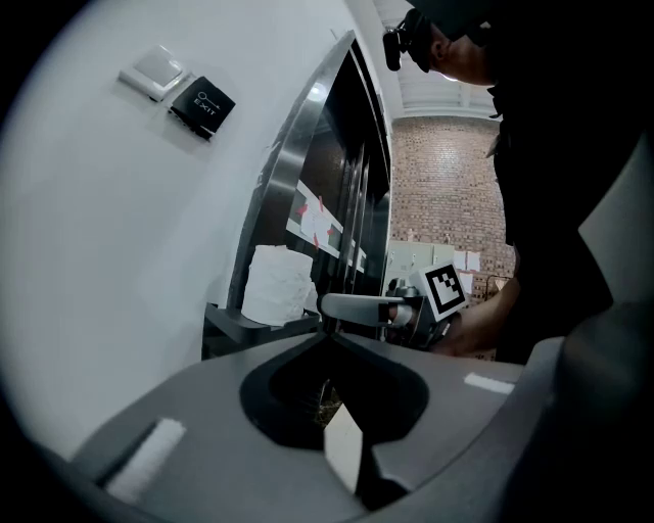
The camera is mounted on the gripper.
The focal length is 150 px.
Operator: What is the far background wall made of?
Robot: Brown brick
Operator: Give the 3D distance separating the spot at pixel (x=245, y=233) and the roll at pixel (x=278, y=285). I need it in mm. Format: JSON
Robot: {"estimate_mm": 127}
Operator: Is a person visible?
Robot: Yes, a person in dark clothing is on the right.
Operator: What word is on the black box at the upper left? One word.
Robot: Exit
Operator: Along the viewing direction, how far away is the roll at pixel (x=278, y=285) (mm)? Format: JSON
Robot: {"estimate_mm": 206}
Operator: If I'm looking through this camera, how far away is the spot at pixel (x=240, y=181) (mm)? Format: JSON
Robot: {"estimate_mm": 274}
